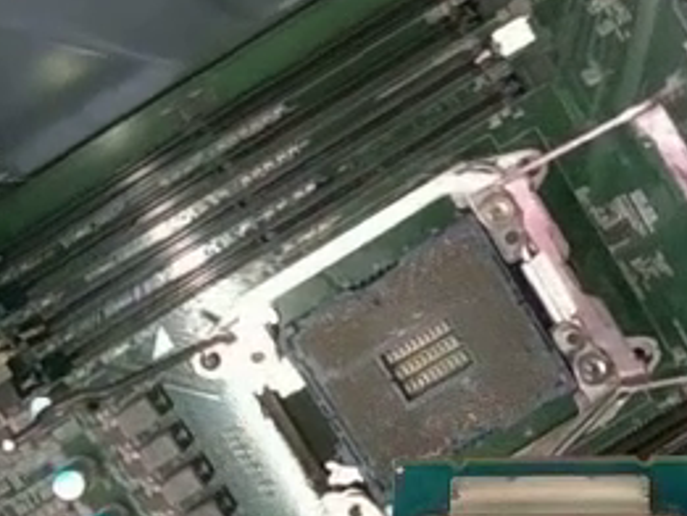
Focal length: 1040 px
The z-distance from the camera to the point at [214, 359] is 28 centimeters.
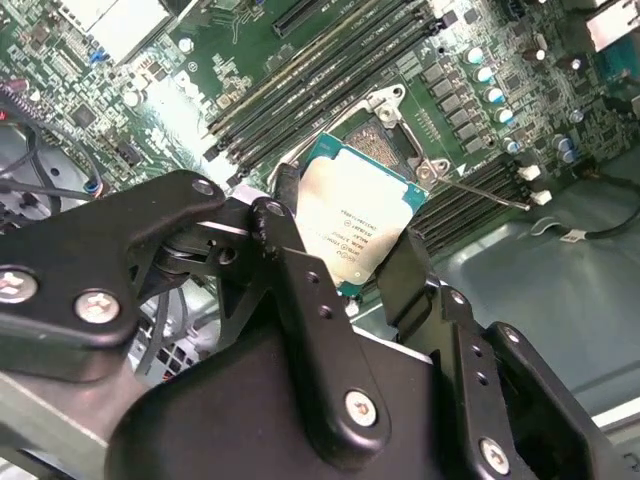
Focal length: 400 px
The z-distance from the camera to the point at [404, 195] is 14 centimeters.
